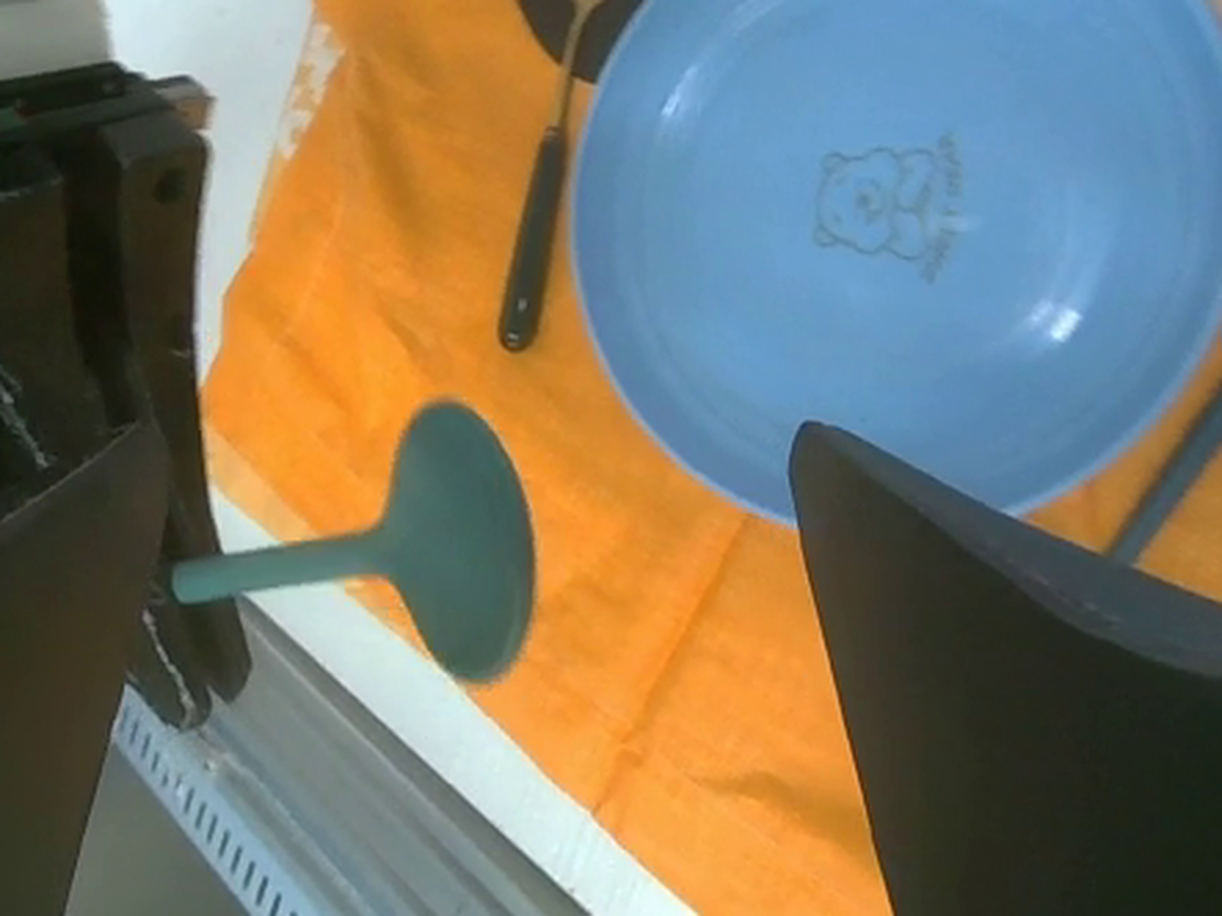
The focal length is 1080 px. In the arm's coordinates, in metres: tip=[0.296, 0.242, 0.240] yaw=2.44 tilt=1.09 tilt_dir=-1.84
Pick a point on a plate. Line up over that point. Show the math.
Plate: pixel (914, 166)
Going straight down, the gripper lands at: (510, 435)
Offset right in the image ≈ -0.005 m (measured parallel to the ground, though from here the point appears right of the landing spot)
Offset up in the image ≈ 0.071 m
Image right, in the arm's axes = (cos(yaw), sin(yaw)) = (cos(2.44), sin(2.44)) = (-0.764, 0.645)
Image up, in the arm's axes = (-sin(yaw), cos(yaw)) = (-0.645, -0.764)
Move = offset right · image right + offset up · image up = -0.005 · (-0.764, 0.645) + 0.071 · (-0.645, -0.764) = (-0.042, -0.057) m
Target = tip + move = (0.296, 0.242) + (-0.042, -0.057) = (0.254, 0.185) m
Length of the move = √((-0.042)² + (-0.057)²) = 0.071 m
Lined up already (within 0.02 m)? 0.071 ≥ 0.02, so no
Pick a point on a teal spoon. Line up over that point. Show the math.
Teal spoon: pixel (451, 544)
Going straight down, the gripper lands at: (510, 435)
Offset right in the image ≈ -0.013 m
Offset up in the image ≈ -0.016 m
Image right, in the arm's axes = (cos(yaw), sin(yaw)) = (cos(2.44), sin(2.44)) = (-0.764, 0.645)
Image up, in the arm's axes = (-sin(yaw), cos(yaw)) = (-0.645, -0.764)
Move = offset right · image right + offset up · image up = -0.013 · (-0.764, 0.645) + (-0.016) · (-0.645, -0.764) = (0.020, 0.004) m
Target = tip + move = (0.296, 0.242) + (0.020, 0.004) = (0.316, 0.246) m
Length of the move = √(0.020² + 0.004²) = 0.02040 m
Lined up already (within 0.02 m)? 0.02040 ≥ 0.02, so no
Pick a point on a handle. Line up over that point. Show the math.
Handle: pixel (522, 299)
Going straight down, the gripper lands at: (510, 435)
Offset right in the image ≈ -0.154 m
Offset up in the image ≈ 0.037 m
Image right, in the arm's axes = (cos(yaw), sin(yaw)) = (cos(2.44), sin(2.44)) = (-0.764, 0.645)
Image up, in the arm's axes = (-sin(yaw), cos(yaw)) = (-0.645, -0.764)
Move = offset right · image right + offset up · image up = -0.154 · (-0.764, 0.645) + 0.037 · (-0.645, -0.764) = (0.094, -0.128) m
Target = tip + move = (0.296, 0.242) + (0.094, -0.128) = (0.390, 0.114) m
Length of the move = √(0.094² + (-0.128)²) = 0.159 m
Lined up already (within 0.02 m)? 0.159 ≥ 0.02, so no
